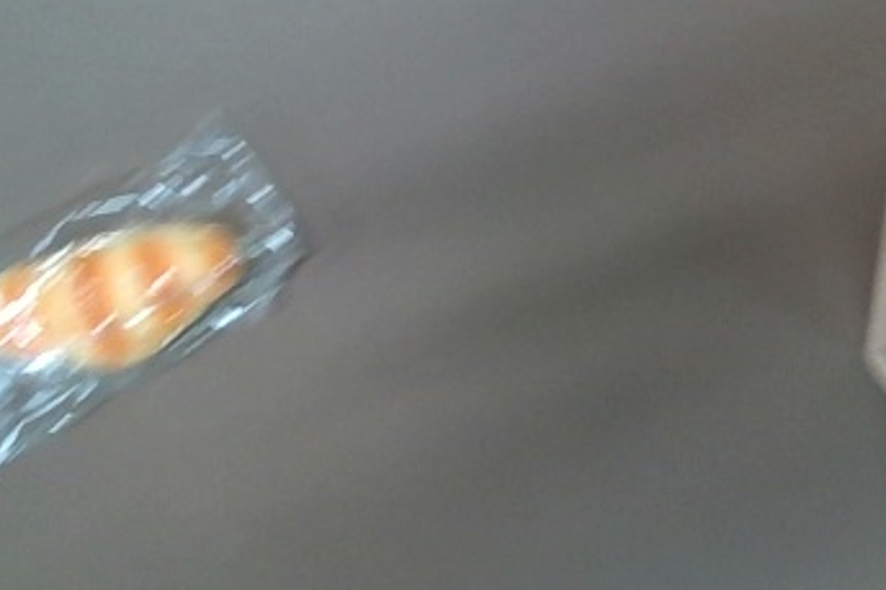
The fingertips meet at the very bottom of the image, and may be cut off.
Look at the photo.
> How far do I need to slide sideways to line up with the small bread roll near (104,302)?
From here, 17.9 cm to the left.
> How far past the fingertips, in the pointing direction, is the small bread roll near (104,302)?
27.1 cm along the approach axis.
